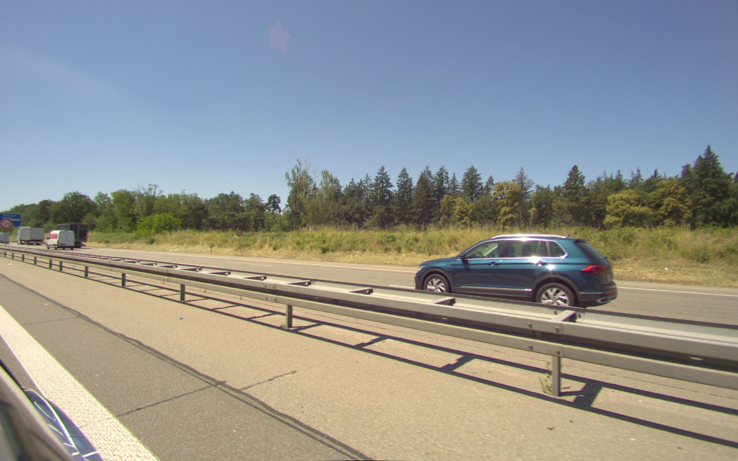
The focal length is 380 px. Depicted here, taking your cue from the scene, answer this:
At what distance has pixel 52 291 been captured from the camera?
34.1 ft

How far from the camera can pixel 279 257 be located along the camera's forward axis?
123ft

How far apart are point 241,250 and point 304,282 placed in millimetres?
32416

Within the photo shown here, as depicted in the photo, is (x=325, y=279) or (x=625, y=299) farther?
(x=325, y=279)

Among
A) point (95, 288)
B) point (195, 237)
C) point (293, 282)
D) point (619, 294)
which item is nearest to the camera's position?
point (619, 294)

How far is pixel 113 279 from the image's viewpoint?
13.2m

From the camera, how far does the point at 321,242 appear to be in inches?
1466

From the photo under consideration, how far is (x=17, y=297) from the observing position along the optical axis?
30.5ft

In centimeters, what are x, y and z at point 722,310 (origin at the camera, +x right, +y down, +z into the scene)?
(561, 123, 599)

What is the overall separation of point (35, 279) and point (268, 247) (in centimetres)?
2831

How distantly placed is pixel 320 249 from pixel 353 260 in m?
5.37

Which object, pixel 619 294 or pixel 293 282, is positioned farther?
pixel 293 282

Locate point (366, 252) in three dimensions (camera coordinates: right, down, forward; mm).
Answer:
(242, 1912, 32115)

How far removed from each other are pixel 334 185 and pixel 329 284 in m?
59.9

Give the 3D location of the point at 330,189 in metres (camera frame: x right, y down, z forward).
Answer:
(-5.79, -6.96, 68.35)

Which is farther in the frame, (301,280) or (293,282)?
(301,280)

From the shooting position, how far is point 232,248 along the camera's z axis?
151 feet

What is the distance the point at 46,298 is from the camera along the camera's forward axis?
9.12 meters

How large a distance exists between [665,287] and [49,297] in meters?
12.9

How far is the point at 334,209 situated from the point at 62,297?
207 ft

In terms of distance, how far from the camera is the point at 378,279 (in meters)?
15.7

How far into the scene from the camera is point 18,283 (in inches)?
476

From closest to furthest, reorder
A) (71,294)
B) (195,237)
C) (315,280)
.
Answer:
(71,294), (315,280), (195,237)
